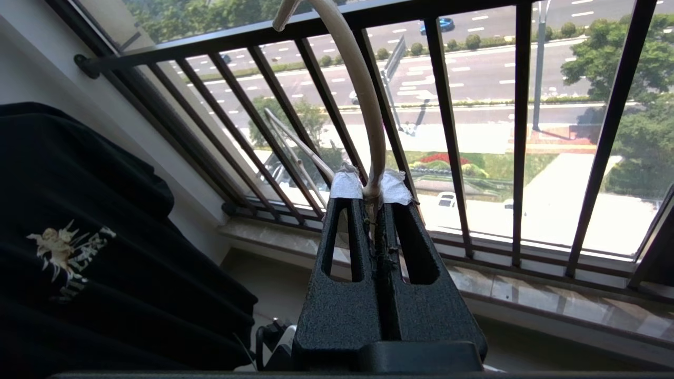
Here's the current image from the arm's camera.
The depth at the spot at (584, 312) is 865mm.
The depth at the spot at (305, 267) is 1603mm.
The depth at the spot at (548, 295) is 918mm.
The depth at the spot at (531, 287) is 948mm.
